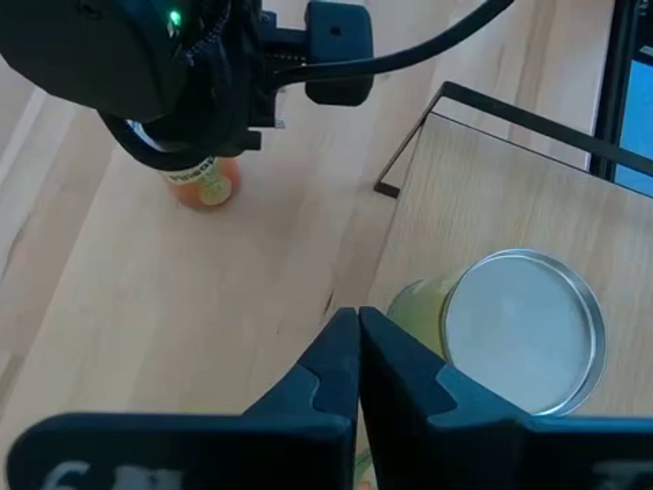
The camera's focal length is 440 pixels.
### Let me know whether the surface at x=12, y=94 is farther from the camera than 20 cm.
yes

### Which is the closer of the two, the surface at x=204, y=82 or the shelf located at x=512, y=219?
surface at x=204, y=82

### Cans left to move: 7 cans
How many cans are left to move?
There are 7 cans left to move.

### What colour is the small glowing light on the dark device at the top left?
Green

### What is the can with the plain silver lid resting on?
A wooden shelf

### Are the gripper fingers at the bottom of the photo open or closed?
Closed

